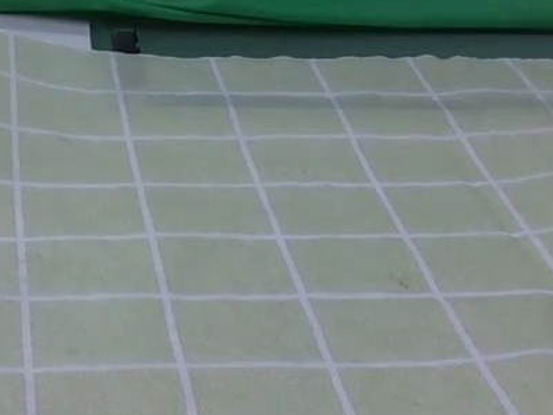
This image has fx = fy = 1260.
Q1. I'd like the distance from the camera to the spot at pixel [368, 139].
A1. about 21.4 in

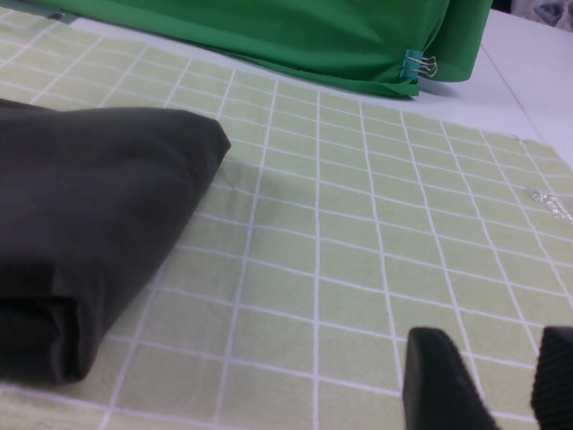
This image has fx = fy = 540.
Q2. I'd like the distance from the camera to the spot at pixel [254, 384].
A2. about 10.7 in

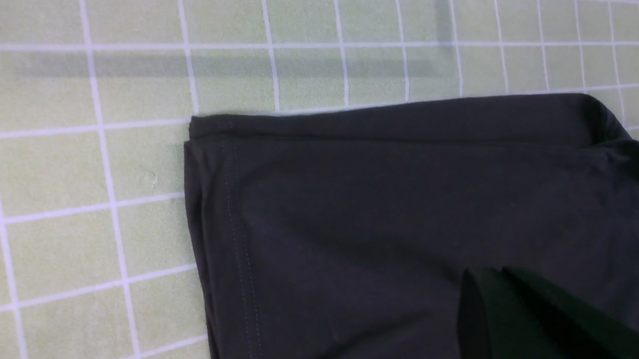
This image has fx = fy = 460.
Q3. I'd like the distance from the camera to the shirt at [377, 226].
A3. about 11.8 in

